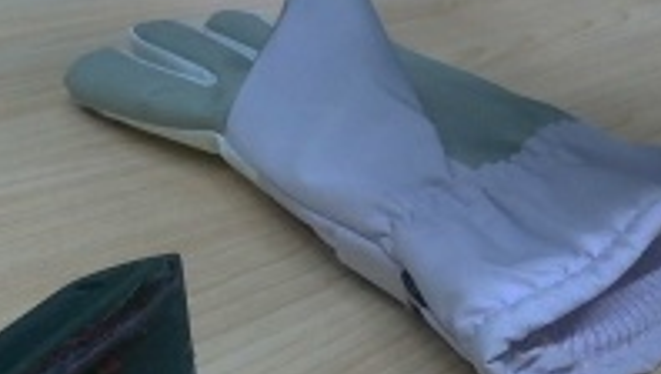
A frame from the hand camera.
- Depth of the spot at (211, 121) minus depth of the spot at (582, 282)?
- 9.5 cm.
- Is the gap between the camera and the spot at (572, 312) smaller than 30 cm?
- Yes.
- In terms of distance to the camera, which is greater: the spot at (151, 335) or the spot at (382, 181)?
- The spot at (382, 181).
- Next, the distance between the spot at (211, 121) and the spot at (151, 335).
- 17.9 cm.
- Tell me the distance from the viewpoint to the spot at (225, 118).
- 24.7 cm.
